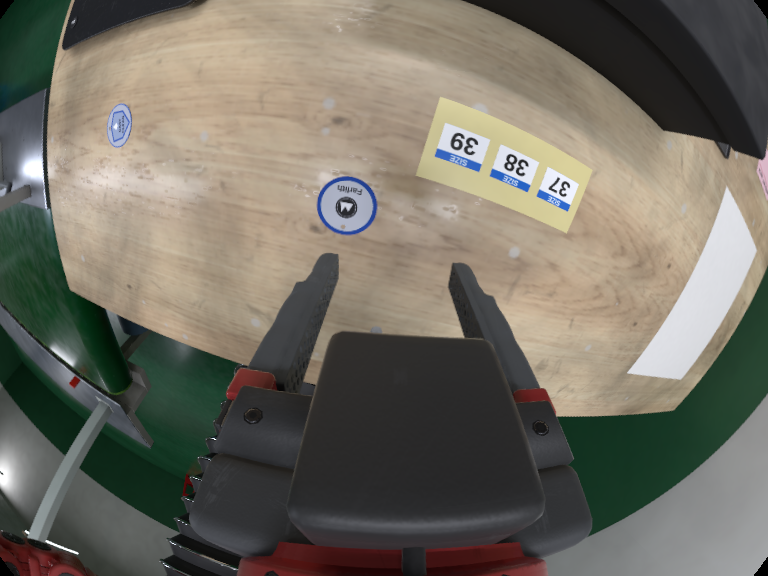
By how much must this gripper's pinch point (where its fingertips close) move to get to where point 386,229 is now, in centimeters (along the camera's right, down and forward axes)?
(-0.4, -4.0, 7.5)

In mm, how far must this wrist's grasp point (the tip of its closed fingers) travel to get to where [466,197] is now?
109

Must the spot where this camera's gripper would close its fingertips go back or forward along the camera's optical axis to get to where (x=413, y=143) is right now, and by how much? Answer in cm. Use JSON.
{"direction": "forward", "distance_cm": 3.7}

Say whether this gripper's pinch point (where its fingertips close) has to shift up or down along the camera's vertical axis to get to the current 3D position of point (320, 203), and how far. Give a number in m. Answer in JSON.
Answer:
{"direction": "up", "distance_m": 0.062}

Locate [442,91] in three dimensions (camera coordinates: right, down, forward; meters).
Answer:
(0.046, -0.155, 0.182)

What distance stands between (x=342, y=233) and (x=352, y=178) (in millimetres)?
50

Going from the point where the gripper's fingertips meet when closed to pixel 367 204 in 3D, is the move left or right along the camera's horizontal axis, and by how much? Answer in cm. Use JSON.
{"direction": "left", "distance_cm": 2.0}

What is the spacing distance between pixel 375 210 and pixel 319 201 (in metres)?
0.05

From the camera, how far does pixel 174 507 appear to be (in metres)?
2.74

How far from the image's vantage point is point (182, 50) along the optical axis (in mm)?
149

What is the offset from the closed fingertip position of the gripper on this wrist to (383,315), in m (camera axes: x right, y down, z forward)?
(-0.007, 0.039, 0.121)

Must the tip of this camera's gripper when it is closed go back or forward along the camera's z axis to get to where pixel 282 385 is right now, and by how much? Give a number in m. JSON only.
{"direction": "back", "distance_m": 0.091}

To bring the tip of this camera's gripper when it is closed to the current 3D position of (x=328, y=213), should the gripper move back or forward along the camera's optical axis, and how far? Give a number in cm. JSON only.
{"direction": "forward", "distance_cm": 6.8}

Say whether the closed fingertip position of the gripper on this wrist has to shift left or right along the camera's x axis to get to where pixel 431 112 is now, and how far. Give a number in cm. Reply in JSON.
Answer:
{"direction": "right", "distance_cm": 3.1}

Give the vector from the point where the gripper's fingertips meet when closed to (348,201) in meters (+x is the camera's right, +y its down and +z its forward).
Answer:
(-0.036, -0.063, 0.062)

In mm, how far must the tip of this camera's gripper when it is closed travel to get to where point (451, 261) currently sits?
106

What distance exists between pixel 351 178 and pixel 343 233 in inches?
1.96

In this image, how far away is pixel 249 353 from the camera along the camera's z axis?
1.072 ft

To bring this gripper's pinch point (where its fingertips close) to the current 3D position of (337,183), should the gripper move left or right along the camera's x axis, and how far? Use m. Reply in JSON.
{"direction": "left", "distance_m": 0.045}

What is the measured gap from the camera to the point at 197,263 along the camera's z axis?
26.4cm
